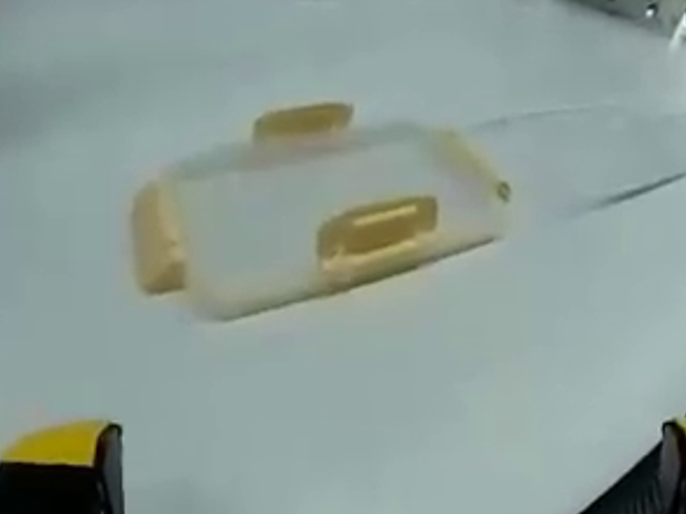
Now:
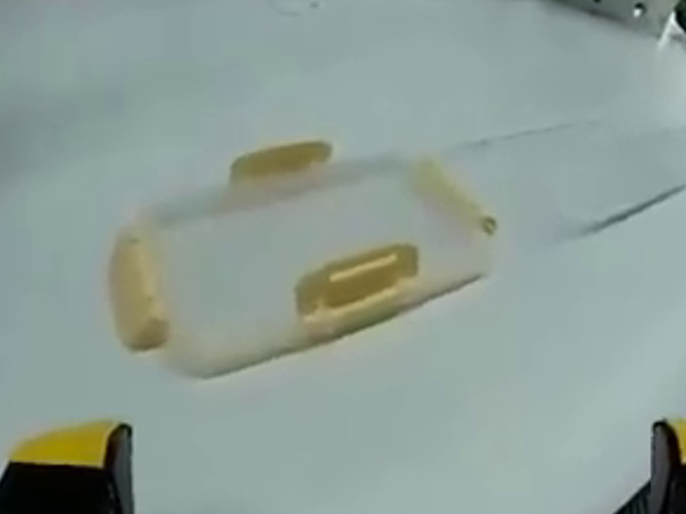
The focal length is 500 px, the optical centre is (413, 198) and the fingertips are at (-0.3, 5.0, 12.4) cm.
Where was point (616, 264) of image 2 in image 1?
[629, 240]
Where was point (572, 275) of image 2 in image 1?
[585, 244]
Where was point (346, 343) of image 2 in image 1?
[364, 292]
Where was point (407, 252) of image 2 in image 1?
[427, 203]
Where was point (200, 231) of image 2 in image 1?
[223, 182]
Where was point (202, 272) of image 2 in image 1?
[223, 222]
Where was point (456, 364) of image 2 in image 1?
[472, 317]
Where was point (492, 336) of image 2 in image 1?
[507, 294]
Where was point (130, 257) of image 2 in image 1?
[151, 206]
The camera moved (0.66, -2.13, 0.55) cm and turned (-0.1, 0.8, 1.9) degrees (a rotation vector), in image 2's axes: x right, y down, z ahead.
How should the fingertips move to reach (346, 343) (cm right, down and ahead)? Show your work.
Match in image 1: (364, 292)
Lens distortion: small
With the camera's turn undone = (364, 292) rotated by (0.1, -0.8, -1.9) degrees = (360, 293)
Shift in y = 293 − 343 = -50 px
Pixels from centre = 293 − 198 = 95 px
Depth = (focal length × move down − pixels from centre × move ahead) / shift = (500 × (-2.13) − 95 × 0.55) / (-50) = (-1065 − 52.25) / (-50) = -1117.25 / (-50) = 22.3 cm
Right of the camera ≈ -3.1 cm
Down from the camera ≈ 6.7 cm
Offset = (right, down, depth) − fingertips = (-3.1, 6.7, 22.3) − (-0.3, 5.0, 12.4) = (-2.8, 1.7, 9.9) cm
Between the fingers? no
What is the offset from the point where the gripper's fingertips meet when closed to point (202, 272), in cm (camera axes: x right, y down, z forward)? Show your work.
Match in image 1: (223, 222)
Lens distortion: too large to triangulate
Depth ≈ 23.0 cm
Right of the camera ≈ -10.4 cm
Down from the camera ≈ 3.7 cm
Offset = (right, down, depth) − fingertips = (-10.4, 3.7, 23.0) − (-0.3, 5.0, 12.4) = (-10.1, -1.3, 10.6) cm
Between the fingers? no
